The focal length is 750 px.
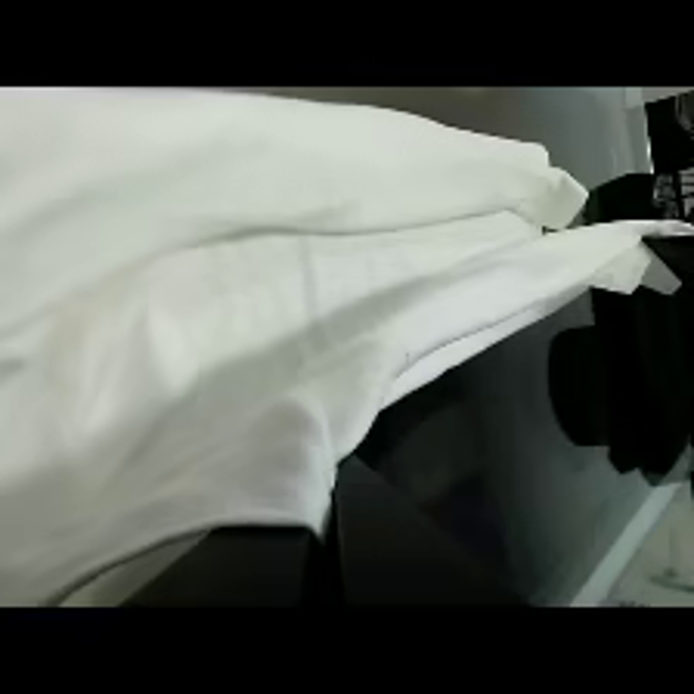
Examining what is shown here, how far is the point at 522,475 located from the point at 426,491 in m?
0.17

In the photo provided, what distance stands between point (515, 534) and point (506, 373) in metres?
0.14

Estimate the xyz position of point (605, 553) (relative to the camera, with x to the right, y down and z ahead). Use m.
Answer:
(0.307, 0.212, 0.809)

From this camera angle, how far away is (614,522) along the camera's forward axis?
0.85m

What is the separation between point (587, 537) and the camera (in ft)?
2.58

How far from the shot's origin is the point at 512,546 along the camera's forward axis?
647 millimetres

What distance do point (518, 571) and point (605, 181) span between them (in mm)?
517

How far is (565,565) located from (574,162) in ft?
1.45

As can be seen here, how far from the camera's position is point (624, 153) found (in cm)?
98.9

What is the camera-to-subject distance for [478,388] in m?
0.61

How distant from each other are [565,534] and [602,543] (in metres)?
0.10

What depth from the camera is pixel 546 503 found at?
2.316 ft

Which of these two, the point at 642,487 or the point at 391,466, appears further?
the point at 642,487

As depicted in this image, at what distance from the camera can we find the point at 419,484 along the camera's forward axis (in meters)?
0.53

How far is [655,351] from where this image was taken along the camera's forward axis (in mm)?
924

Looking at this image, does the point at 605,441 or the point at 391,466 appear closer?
the point at 391,466

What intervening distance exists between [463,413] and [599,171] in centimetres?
47.4

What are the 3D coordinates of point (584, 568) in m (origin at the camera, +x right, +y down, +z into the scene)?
(0.267, 0.216, 0.764)

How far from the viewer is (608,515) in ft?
2.76

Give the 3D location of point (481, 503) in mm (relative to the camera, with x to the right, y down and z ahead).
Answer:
(129, 118, 606)
